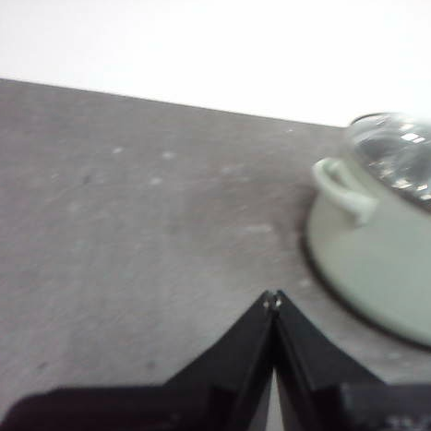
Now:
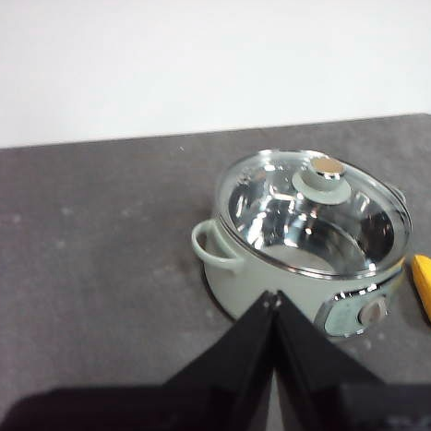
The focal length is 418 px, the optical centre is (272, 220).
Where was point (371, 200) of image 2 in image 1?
out of view
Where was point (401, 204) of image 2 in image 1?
out of view
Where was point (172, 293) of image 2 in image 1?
[265, 252]
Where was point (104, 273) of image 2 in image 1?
[195, 216]
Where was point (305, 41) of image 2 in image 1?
out of view
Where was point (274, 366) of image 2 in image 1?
on the gripper
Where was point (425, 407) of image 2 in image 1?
on the gripper
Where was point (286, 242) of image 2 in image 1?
hidden
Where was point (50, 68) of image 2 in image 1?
[181, 20]
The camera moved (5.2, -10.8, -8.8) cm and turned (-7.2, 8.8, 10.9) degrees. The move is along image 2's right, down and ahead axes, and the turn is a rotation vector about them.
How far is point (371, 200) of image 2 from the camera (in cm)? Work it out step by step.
In image 1: out of view, so can't triangulate
Depth by eye ≈ 56.2 cm
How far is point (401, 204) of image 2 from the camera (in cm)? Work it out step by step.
In image 1: out of view, so can't triangulate
Depth by eye ≈ 54.5 cm
